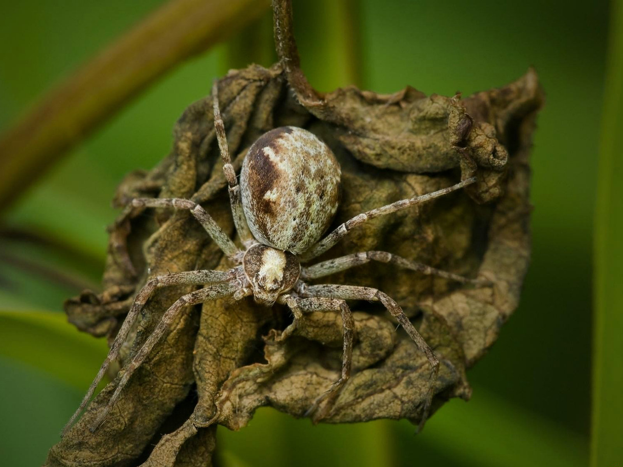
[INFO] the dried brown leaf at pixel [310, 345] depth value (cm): 3
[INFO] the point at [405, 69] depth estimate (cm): 3
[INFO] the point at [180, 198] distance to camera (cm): 3
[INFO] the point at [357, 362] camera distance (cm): 3
